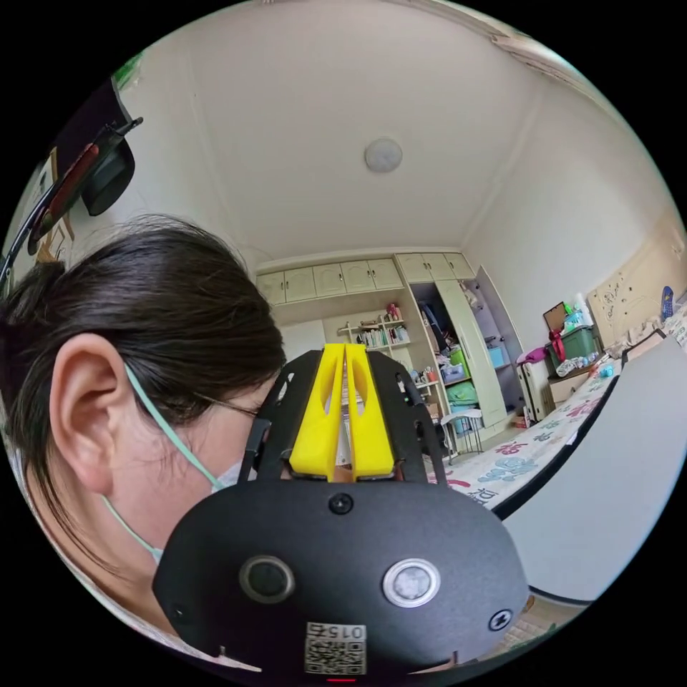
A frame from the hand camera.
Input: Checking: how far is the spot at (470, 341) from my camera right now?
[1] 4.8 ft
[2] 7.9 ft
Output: 2
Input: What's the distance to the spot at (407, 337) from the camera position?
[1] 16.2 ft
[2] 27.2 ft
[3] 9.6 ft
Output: 3
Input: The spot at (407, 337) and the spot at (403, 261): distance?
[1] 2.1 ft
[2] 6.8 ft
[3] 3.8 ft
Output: 3
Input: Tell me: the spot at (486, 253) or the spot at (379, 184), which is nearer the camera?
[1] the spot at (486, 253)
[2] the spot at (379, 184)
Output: 2
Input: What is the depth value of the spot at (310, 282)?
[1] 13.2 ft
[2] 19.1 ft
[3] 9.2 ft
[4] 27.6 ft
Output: 3
